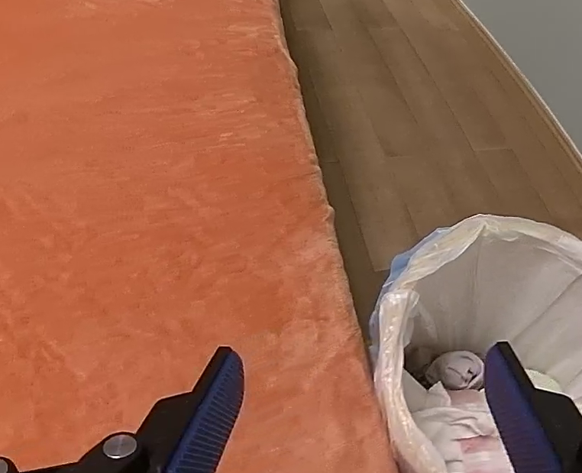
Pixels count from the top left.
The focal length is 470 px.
| the spot at pixel (300, 244) depth from viewpoint | 0.38 m |
| the spot at pixel (535, 14) depth value | 1.10 m |
| the spot at pixel (234, 444) → the spot at pixel (105, 196) length | 0.24 m |
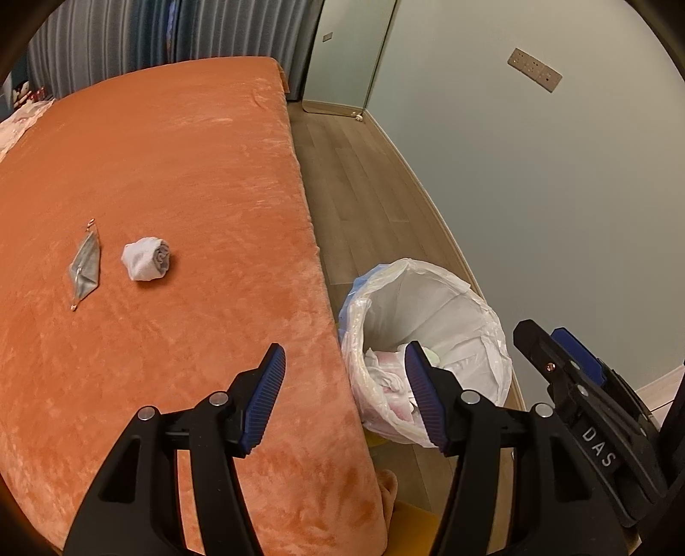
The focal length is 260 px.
| the spot at pixel (449, 177) depth from viewpoint | 1.12 m |
| the spot at pixel (169, 392) depth value | 0.23 m |
| the spot at pixel (299, 152) → the spot at pixel (449, 177) length | 0.79 m |
